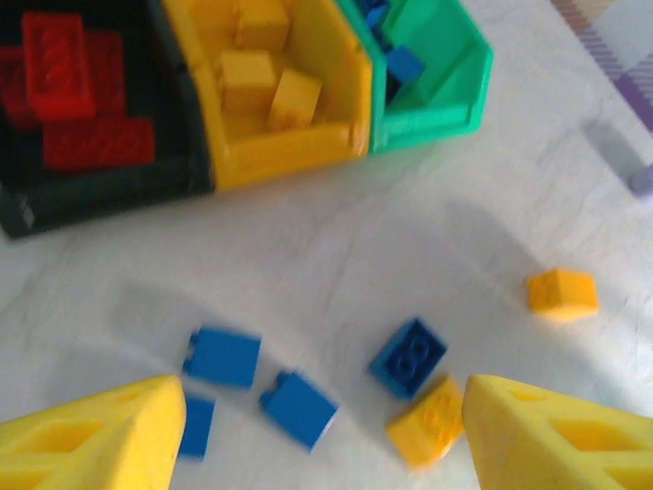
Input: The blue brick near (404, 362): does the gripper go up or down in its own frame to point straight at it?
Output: In gripper coordinates, pointing straight at the blue brick near (404, 362) requires the gripper to move down.
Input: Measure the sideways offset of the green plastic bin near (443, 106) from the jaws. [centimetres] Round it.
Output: My estimate is 10 cm right.
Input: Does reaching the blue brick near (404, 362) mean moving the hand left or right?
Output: Looks like right.
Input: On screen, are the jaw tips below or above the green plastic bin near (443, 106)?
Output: The jaw tips appear below the green plastic bin near (443, 106) in the shot.
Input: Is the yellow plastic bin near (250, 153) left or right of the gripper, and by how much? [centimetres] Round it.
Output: Roughly 5 cm left for the yellow plastic bin near (250, 153).
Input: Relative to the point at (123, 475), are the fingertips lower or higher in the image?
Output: In the image, the fingertips appear higher than the point at (123, 475).
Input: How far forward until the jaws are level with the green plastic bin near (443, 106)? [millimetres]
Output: Around 283 mm forward.
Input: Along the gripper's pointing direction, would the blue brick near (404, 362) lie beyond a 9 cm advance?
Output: yes
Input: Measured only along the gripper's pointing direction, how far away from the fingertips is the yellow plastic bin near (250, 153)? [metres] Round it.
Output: 0.20 m.
